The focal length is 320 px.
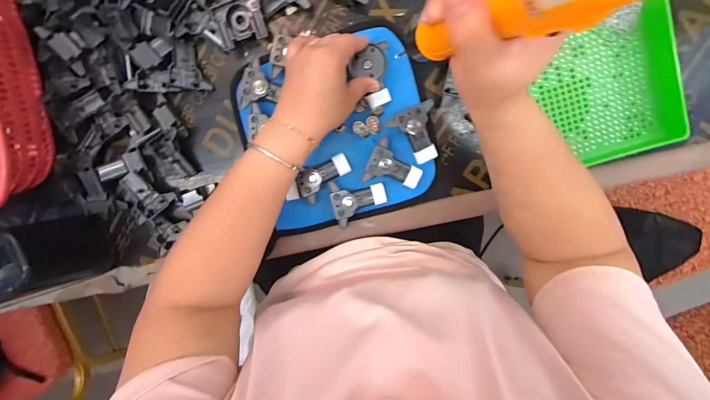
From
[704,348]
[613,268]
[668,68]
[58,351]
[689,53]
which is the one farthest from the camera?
[58,351]

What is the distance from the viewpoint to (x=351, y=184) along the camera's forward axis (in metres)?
0.401

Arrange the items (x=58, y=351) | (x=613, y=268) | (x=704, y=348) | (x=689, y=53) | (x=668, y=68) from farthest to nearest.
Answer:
(x=58, y=351) → (x=704, y=348) → (x=689, y=53) → (x=668, y=68) → (x=613, y=268)

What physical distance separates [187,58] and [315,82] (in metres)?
0.188

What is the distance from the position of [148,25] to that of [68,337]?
88.6cm

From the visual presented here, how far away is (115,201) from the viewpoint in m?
0.416

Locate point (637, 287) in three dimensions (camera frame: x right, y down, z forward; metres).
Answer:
(0.229, 0.071, 0.263)

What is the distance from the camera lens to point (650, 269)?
1.908 ft

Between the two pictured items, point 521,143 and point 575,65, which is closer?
point 521,143

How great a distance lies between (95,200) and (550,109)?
0.564 meters

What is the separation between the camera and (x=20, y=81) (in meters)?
0.361

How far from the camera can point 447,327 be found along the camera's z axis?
0.838 ft

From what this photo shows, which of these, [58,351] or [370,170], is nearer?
[370,170]

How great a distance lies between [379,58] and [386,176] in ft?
0.436

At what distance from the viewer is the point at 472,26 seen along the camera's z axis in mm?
156

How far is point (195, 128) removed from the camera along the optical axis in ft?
1.331

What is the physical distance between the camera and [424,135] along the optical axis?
37.6 cm

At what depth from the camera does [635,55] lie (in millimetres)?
352

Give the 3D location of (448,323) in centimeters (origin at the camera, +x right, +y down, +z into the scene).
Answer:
(7.5, 9.9, 25.8)

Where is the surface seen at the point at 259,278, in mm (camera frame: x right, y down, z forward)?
(-179, 147, 606)

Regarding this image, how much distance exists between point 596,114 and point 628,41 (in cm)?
8.0

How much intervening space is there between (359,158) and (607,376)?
11.72 inches

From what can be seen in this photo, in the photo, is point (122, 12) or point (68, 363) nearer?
point (122, 12)
